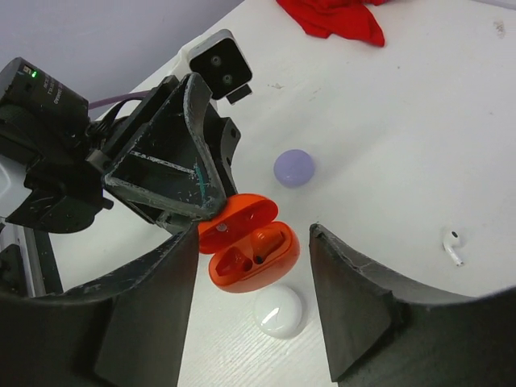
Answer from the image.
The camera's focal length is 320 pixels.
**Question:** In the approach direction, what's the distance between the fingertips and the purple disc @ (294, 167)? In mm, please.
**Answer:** About 185 millimeters.

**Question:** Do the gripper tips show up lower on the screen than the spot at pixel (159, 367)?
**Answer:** Nope.

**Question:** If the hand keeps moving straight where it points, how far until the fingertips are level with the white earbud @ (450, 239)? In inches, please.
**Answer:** About 2.7 inches.

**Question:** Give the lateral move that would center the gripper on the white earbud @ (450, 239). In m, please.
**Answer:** 0.182 meters to the right.

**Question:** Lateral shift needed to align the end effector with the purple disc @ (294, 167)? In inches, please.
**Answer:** 1.9 inches to the right.

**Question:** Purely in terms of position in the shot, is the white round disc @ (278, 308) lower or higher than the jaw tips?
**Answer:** Lower.

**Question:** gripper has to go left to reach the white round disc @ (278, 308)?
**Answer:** Nope.

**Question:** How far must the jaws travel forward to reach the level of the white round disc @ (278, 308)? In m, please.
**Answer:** About 0.030 meters.

